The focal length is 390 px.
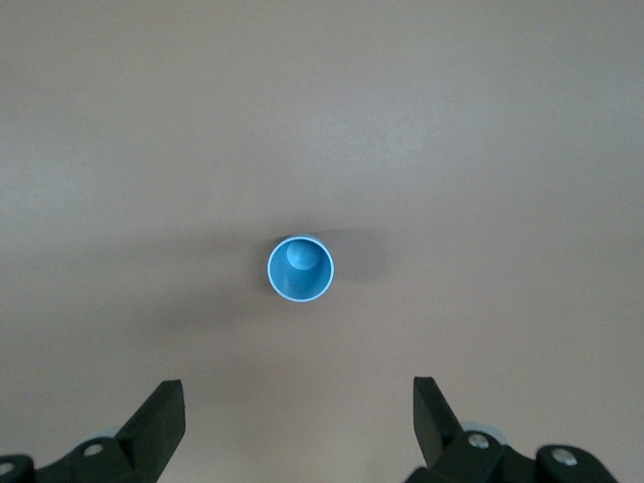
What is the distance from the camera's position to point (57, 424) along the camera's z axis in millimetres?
603

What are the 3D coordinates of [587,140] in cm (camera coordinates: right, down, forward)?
(36.2, -14.2, 53.1)

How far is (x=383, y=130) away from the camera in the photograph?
0.530m

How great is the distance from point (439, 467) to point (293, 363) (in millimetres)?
516

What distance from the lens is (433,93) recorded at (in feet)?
1.711

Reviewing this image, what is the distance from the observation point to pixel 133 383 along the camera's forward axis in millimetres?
593

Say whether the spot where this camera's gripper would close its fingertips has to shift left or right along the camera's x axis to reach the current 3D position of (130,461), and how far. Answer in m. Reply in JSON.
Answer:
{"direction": "left", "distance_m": 0.045}

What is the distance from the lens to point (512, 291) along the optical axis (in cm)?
56.8

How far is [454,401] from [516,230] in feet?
0.905

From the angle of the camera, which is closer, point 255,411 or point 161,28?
point 161,28

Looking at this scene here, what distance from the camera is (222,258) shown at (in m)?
0.562

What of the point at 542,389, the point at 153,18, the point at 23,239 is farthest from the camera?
the point at 542,389

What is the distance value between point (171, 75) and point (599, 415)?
2.643 feet

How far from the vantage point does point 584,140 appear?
0.531 meters

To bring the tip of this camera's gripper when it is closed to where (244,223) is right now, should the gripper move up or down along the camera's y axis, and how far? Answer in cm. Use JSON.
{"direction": "up", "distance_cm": 8.7}

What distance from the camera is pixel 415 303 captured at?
1.874ft

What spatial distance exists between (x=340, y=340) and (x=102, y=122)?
1.496ft

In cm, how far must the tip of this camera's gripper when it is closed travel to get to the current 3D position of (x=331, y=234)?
39.9

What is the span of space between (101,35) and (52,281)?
35.1cm

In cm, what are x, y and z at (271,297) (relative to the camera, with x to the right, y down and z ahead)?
(-7.8, 8.0, 57.2)

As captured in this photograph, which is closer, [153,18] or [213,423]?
[153,18]

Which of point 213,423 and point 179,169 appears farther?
point 213,423

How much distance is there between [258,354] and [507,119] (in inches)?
19.25

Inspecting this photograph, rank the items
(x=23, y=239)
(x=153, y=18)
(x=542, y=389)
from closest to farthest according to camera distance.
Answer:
(x=153, y=18) → (x=23, y=239) → (x=542, y=389)

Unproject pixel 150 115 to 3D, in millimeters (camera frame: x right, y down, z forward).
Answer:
(-237, -174, 527)

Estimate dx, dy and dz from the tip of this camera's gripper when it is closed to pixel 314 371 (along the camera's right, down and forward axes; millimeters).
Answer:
(-5, 135, 426)

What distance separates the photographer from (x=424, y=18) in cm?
50.6
